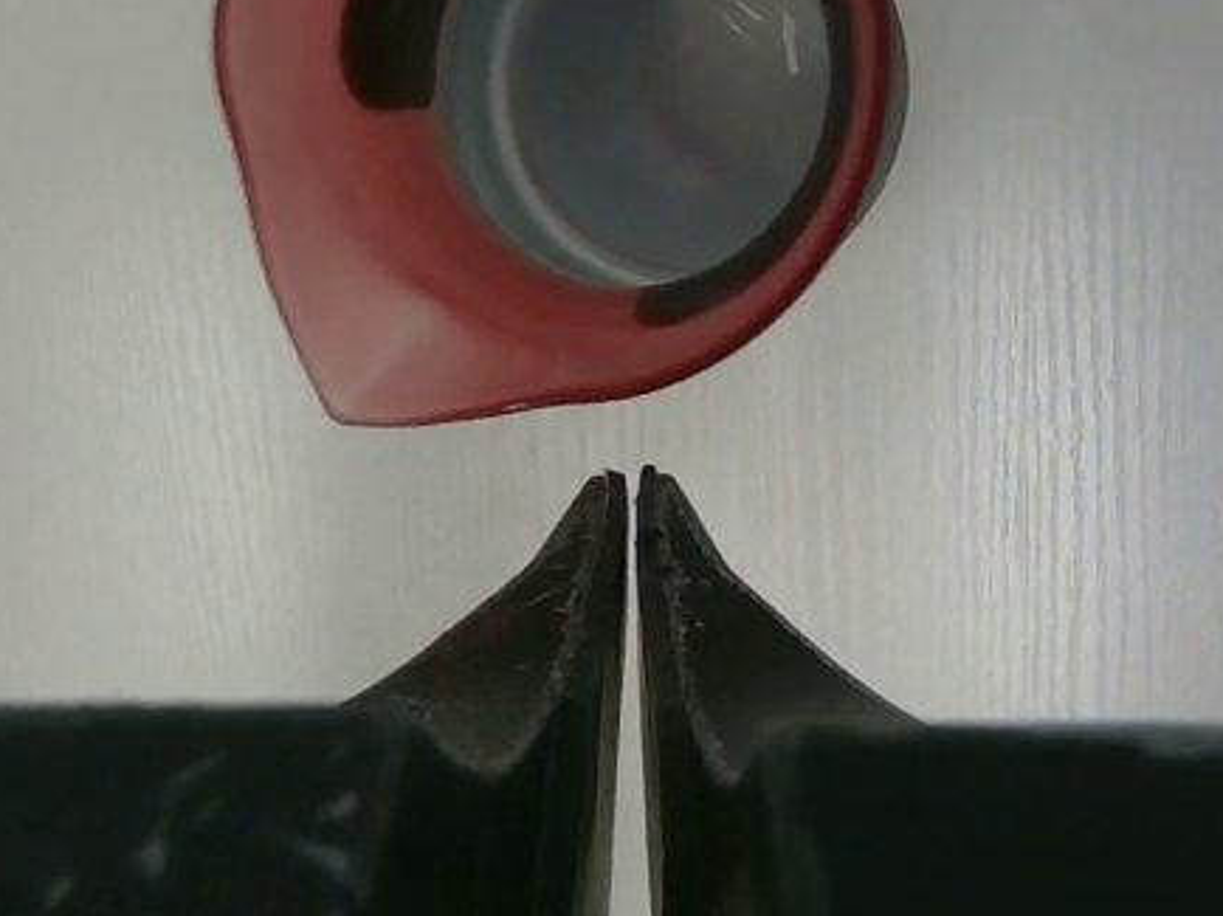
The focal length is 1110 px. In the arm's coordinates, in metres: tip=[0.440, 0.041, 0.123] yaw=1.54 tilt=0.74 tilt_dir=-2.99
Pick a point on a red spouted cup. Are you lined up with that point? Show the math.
Red spouted cup: at (562, 57)
Spot straight below the gripper: (711, 371)
Gap right in the image ≈ -0.033 m
Gap up in the image ≈ 0.069 m
Image right, in the arm's axes = (cos(yaw), sin(yaw)) = (cos(1.54), sin(1.54)) = (0.031, 1.000)
Image up, in the arm's axes = (-sin(yaw), cos(yaw)) = (-1.000, 0.031)
Move = gap right × image right + gap up × image up = -0.033 × (0.031, 1.000) + 0.069 × (-1.000, 0.031) = (-0.070, -0.031) m
Goal = tip + move = (0.440, 0.041) + (-0.070, -0.031) = (0.370, 0.010) m
Length of the move = √((-0.070)² + (-0.031)²) = 0.077 m
Lined up (within 0.02 m)? 0.077 ≥ 0.02, so no
